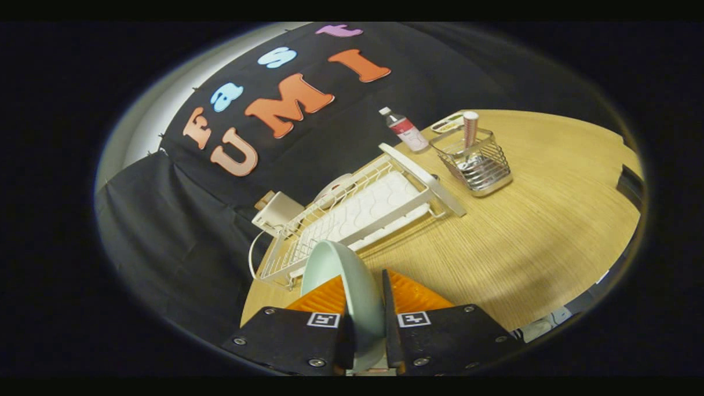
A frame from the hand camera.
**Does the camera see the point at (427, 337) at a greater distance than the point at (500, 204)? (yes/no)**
no

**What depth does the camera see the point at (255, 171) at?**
About 34.7 inches from the camera.

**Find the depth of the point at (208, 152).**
The camera is 32.1 inches from the point at (208, 152).

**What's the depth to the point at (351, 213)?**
Looks like 17.1 inches.

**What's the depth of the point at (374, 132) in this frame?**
29.6 inches.

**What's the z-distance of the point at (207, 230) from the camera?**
33.2 inches from the camera.

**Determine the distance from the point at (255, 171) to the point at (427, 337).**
My estimate is 39.7 inches.

